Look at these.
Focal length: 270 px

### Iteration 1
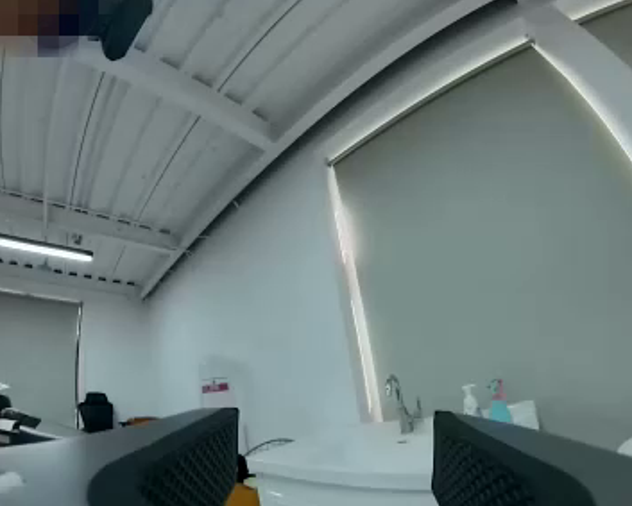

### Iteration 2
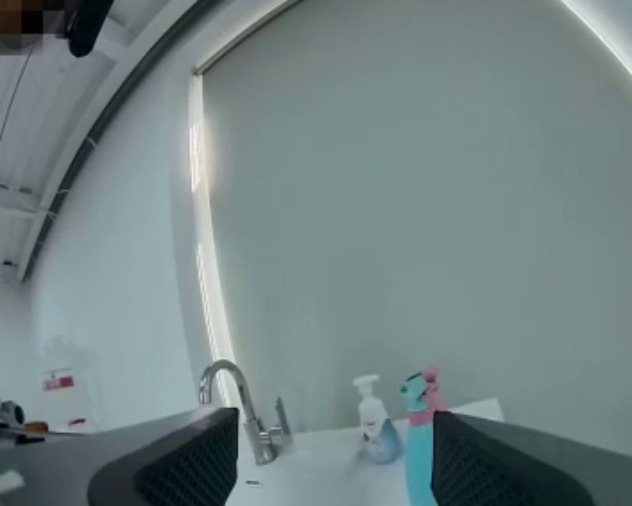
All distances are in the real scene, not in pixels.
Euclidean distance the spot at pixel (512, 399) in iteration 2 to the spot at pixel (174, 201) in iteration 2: 4 feet
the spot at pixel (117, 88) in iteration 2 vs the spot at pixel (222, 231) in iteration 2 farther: The spot at pixel (117, 88) in iteration 2
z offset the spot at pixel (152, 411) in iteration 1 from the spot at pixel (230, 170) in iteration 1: 3 feet
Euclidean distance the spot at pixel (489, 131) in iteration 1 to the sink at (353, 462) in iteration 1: 5 feet
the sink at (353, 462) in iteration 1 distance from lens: 2 feet
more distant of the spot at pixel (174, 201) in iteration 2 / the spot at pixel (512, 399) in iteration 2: The spot at pixel (174, 201) in iteration 2
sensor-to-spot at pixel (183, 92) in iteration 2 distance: 4 feet
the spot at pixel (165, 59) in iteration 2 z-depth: 4 feet
